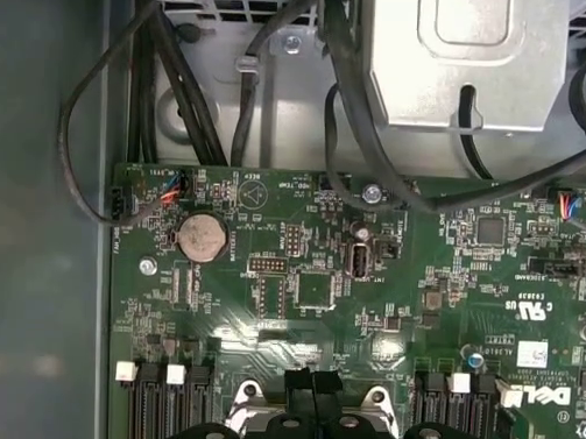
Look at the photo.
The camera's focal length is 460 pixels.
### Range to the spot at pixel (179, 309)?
8.0 in

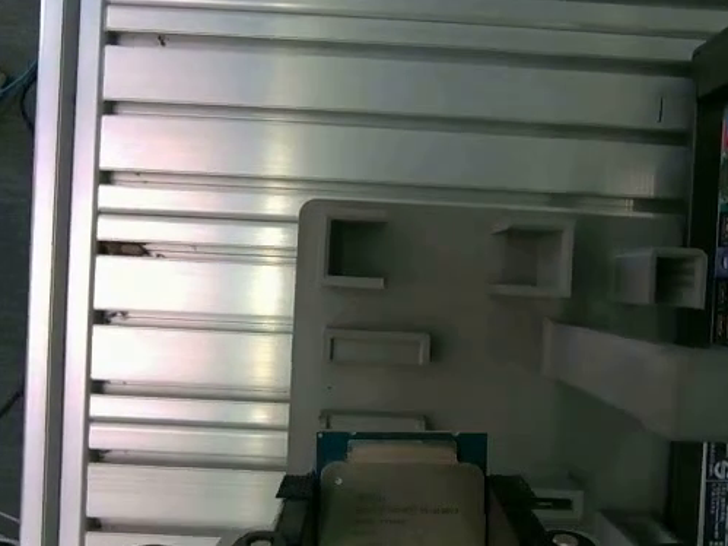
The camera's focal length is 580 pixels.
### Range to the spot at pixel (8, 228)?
44.6 in

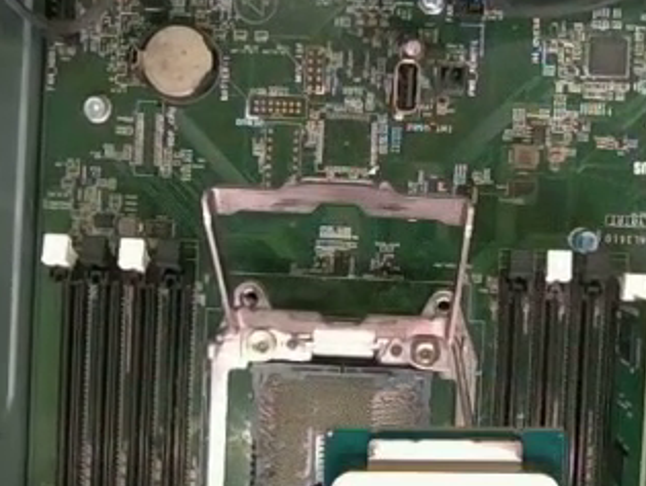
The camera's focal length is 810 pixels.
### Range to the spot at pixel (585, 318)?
8.9 in

